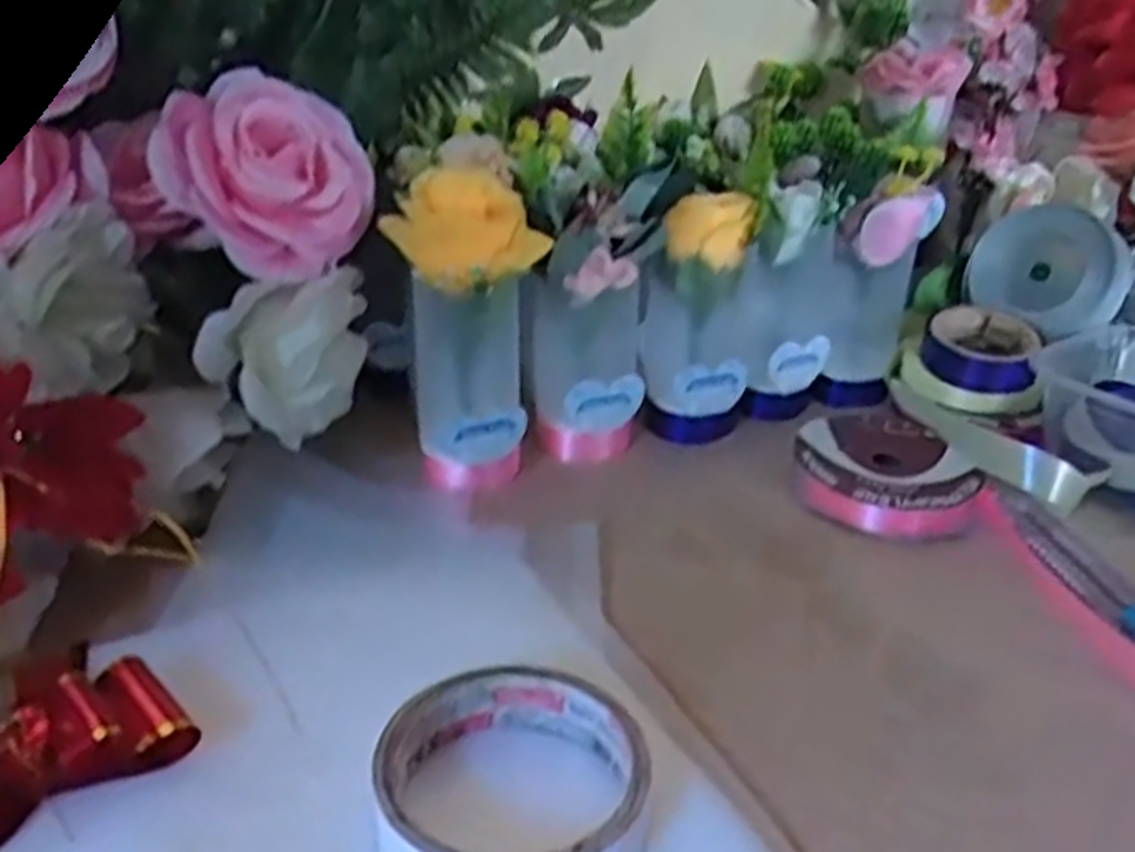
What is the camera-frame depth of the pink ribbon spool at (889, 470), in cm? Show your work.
Edges: (796, 434), (975, 508)
Physical span across the line of sight ≈ 10.1 cm
Apparent span = √((975 - 796)² + (508 - 434)²) = 194 px
Focal length ≈ 1020 px
Distance = focal length × physical span / apparent span = 1020 × 10.1 / 194 = 53.1 cm
